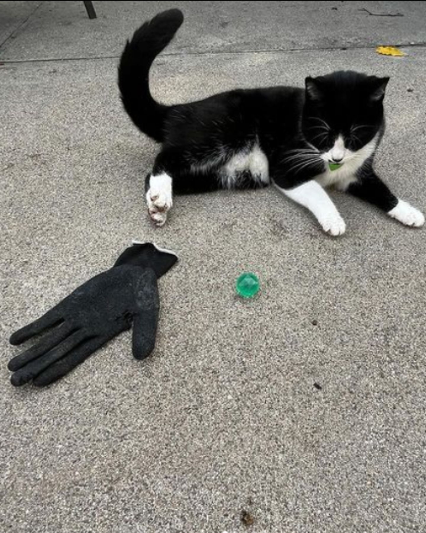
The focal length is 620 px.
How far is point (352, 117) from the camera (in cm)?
75.6
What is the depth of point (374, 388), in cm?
64.4
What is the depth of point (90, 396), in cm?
63.4
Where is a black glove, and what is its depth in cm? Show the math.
Pixel: (96, 316)
Edges: (11, 380), (176, 257)
Size in the image = √((176 - 11)² + (380 - 257)²) = 206 px
Actual size ≈ 22.5 cm
Distance from the camera = focal length × actual size / size in the image = 620 × 22.5 / 206 = 67.7 cm
